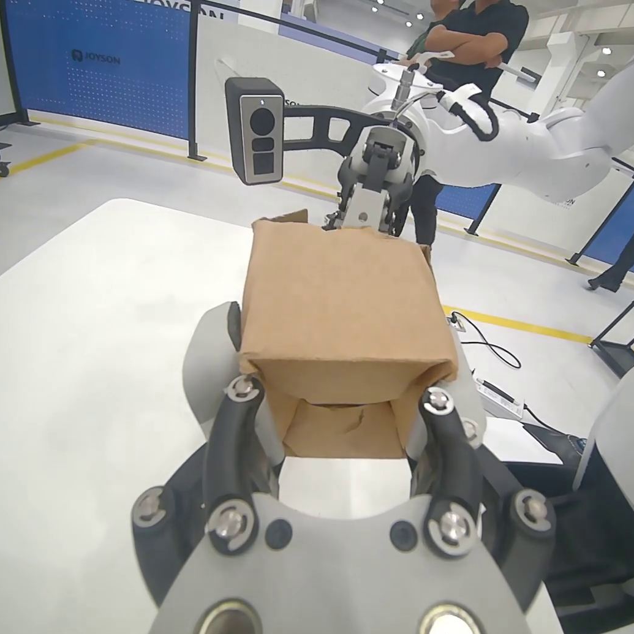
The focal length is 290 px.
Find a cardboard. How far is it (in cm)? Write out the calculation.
Pixel: (345, 335)
Opposite edges: (242, 331), (453, 340)
Apparent size = √((453 − 242)² + (340 − 331)²) = 211 px
Physical size ≈ 7.2 cm
Distance = focal length × physical size ÷ apparent size = 290 × 7.2 ÷ 211 = 9.9 cm
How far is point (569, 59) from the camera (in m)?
3.87
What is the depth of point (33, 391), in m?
0.23
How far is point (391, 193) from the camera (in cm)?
19.1
